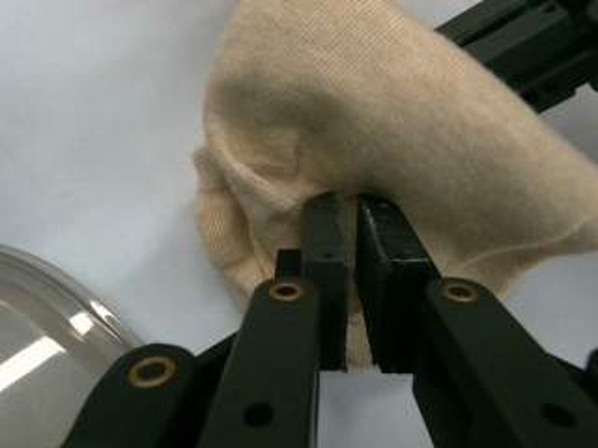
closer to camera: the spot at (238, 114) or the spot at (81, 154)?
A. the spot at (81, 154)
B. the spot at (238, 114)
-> B.
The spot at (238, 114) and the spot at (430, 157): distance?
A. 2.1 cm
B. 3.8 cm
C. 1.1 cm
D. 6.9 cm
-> B.
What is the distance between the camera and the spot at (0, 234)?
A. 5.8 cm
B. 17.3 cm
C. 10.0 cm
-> C.
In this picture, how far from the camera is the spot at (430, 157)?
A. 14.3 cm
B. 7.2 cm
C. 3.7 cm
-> B.
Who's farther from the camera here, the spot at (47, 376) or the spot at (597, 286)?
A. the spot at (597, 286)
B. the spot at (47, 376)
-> A.
